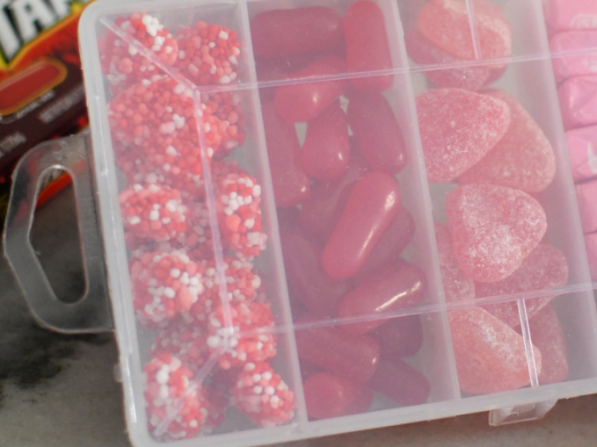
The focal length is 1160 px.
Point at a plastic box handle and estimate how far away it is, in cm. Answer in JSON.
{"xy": [90, 238], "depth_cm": 25.6}
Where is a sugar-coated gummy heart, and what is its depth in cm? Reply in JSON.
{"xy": [492, 229], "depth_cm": 25.3}
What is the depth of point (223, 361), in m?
0.24
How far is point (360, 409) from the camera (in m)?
0.25
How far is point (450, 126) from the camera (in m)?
0.26
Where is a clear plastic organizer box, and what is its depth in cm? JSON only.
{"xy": [462, 193], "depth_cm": 25.6}
